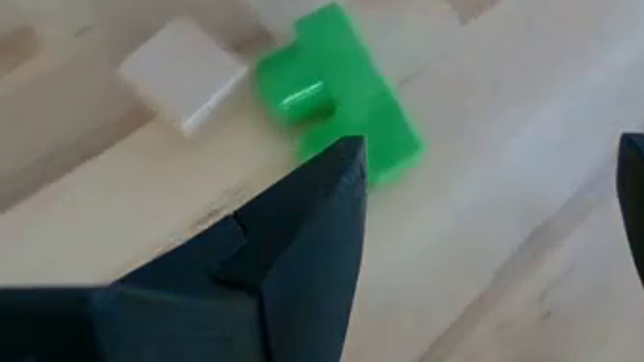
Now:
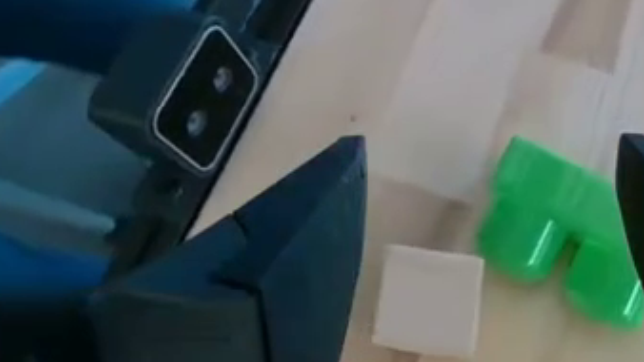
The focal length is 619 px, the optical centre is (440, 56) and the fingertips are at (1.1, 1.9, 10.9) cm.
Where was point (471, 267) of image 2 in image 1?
[232, 68]
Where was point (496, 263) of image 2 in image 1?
[260, 91]
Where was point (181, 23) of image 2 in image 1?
out of view
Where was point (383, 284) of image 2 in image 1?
[152, 39]
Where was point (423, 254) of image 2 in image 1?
[201, 36]
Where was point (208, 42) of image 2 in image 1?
out of view
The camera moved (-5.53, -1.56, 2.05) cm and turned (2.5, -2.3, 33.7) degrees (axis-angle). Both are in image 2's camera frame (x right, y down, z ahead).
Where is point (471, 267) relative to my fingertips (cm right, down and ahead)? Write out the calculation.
Match in image 1: (232, 68)
Lens distortion: small
With the camera's turn undone = (232, 68) rotated by (-2.5, 2.3, -33.7) degrees = (306, 199)
Parallax in x = 306 − 471 = -165 px
Pixels from centre = 306 − 440 = -134 px
Depth = (focal length × move right − pixels from centre × move ahead) ÷ parallax = (619 × (-5.53) − (-134) × 2.05) ÷ (-165) = (-3423.07 − (-274.7)) ÷ (-165) = -3148.37 ÷ (-165) = 19.1 cm
Right of the camera = (x − centre x) × depth ÷ focal length = (471 − 440) × 19.1 ÷ 619 = 1.0 cm
Down from the camera = (y − centre y) × depth ÷ focal length = (267 − 56) × 19.1 ÷ 619 = 6.5 cm
From the fingertips = (right, down, depth) − fingertips = (1.0, 6.5, 19.1) − (1.1, 1.9, 10.9) = (-0.1, 4.6, 8.2) cm
Would the fingertips close on that exact spot? no
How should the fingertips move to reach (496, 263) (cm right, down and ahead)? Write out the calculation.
Match in image 1: (260, 91)
Lens distortion: small
With the camera's turn undone = (260, 91) rotated by (-2.5, 2.3, -33.7) degrees = (341, 203)
Parallax in x = 341 − 496 = -155 px
Pixels from centre = 341 − 440 = -99 px
Depth = (focal length × move right − pixels from centre × move ahead) ÷ parallax = (619 × (-5.53) − (-99) × 2.05) ÷ (-155) = (-3423.07 − (-202.95)) ÷ (-155) = -3220.12 ÷ (-155) = 20.8 cm
Right of the camera = (x − centre x) × depth ÷ focal length = (496 − 440) × 20.8 ÷ 619 = 1.9 cm
Down from the camera = (y − centre y) × depth ÷ focal length = (263 − 56) × 20.8 ÷ 619 = 7.0 cm
From the fingertips = (right, down, depth) − fingertips = (1.9, 7.0, 20.8) − (1.1, 1.9, 10.9) = (0.8, 5.1, 9.9) cm
Would the fingertips close on that exact spot? no
